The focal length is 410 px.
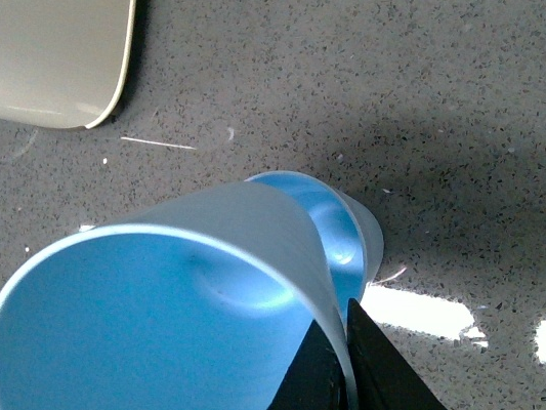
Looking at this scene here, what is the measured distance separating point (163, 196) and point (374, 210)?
162mm

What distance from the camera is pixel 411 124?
228mm

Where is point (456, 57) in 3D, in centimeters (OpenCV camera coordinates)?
(9.9, -8.0, 21.7)

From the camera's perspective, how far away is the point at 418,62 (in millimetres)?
226

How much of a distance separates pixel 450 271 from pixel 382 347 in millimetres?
159

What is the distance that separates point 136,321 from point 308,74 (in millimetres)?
186

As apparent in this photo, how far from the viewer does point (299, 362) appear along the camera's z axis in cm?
7.5

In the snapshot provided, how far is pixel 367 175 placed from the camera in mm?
239

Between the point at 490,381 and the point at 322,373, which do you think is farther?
the point at 490,381

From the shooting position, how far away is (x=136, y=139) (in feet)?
1.067

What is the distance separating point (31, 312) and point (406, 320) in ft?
0.637

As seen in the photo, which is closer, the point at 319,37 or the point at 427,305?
the point at 427,305

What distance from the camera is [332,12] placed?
25.0cm

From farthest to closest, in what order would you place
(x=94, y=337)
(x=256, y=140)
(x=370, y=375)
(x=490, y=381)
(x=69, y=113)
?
(x=69, y=113) > (x=256, y=140) > (x=490, y=381) > (x=94, y=337) > (x=370, y=375)

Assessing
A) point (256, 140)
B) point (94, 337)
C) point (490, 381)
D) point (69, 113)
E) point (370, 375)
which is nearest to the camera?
point (370, 375)

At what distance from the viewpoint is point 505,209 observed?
205mm

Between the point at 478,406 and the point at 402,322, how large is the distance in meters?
0.059

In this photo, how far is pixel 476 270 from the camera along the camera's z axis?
212mm

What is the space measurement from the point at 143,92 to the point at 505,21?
248 mm

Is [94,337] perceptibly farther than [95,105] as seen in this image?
No

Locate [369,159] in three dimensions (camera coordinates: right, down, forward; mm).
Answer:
(57, -27, 239)

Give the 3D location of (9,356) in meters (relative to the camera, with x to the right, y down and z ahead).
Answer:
(-0.056, 0.032, 0.088)

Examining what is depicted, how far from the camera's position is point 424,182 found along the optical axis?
224 millimetres
